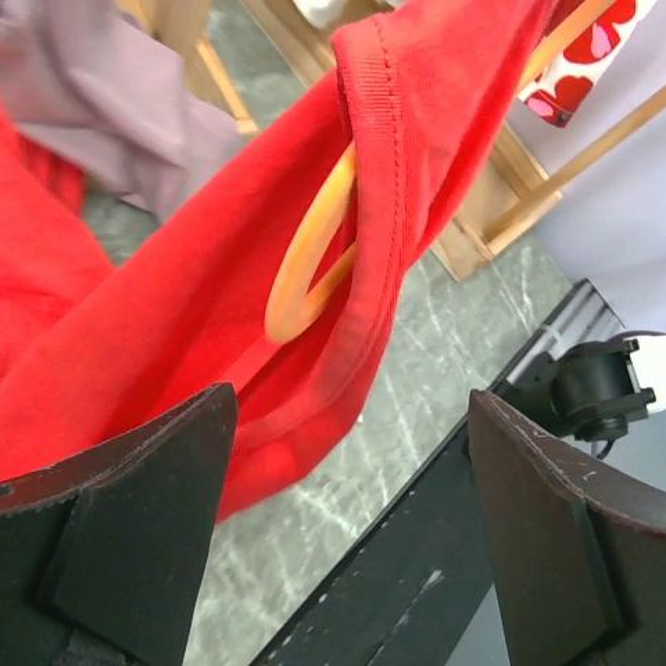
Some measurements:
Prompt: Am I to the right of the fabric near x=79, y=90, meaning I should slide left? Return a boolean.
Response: true

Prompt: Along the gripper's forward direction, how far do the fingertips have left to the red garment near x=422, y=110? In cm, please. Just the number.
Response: 1.6

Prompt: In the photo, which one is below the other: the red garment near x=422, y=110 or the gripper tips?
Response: the gripper tips

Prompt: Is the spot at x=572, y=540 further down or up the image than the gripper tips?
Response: down

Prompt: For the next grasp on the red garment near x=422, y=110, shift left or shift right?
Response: right

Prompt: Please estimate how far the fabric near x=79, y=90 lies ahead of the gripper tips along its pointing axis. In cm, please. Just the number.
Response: 23.3

